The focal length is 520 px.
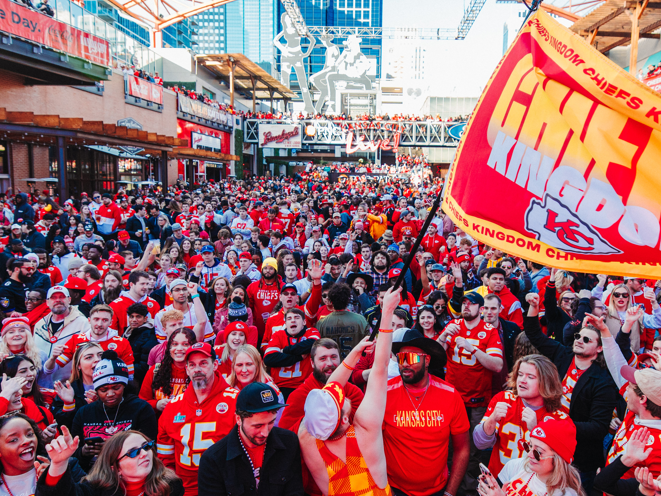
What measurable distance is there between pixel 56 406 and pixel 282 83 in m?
52.5

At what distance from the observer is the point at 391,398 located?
11.0ft

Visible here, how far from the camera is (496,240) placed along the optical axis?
2.59 metres

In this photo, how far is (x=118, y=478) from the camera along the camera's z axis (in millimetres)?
2651

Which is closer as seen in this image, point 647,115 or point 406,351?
point 647,115

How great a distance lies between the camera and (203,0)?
136 ft

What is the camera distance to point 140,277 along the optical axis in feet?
20.5

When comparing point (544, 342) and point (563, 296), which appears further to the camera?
point (563, 296)

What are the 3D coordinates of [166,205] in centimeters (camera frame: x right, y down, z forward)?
(-531, -139, 1754)

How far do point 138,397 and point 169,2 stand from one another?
139 feet

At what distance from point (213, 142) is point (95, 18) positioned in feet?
46.5

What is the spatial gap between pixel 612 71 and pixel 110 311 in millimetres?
4497

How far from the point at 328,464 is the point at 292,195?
20210mm

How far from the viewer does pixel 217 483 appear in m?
2.77

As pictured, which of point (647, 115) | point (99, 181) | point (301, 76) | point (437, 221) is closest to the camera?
point (647, 115)

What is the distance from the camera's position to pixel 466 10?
127 ft

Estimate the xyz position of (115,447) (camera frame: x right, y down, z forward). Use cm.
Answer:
(-106, 100, 271)

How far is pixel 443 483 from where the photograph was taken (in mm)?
3386

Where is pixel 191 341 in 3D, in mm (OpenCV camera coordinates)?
(-1060, 716, 4144)

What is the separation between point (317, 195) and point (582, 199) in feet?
68.0

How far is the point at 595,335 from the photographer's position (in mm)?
3710

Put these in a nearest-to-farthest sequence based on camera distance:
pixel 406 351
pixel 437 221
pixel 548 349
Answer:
1. pixel 406 351
2. pixel 548 349
3. pixel 437 221
